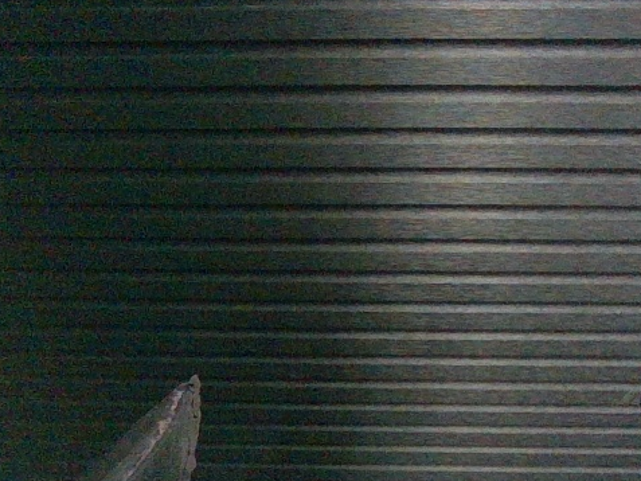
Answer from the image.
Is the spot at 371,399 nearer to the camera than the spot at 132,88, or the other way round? Closer: the spot at 132,88
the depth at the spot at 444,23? 27.4 centimetres, roughly.
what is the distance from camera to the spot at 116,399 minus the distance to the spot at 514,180 About 9.4 centimetres further away.
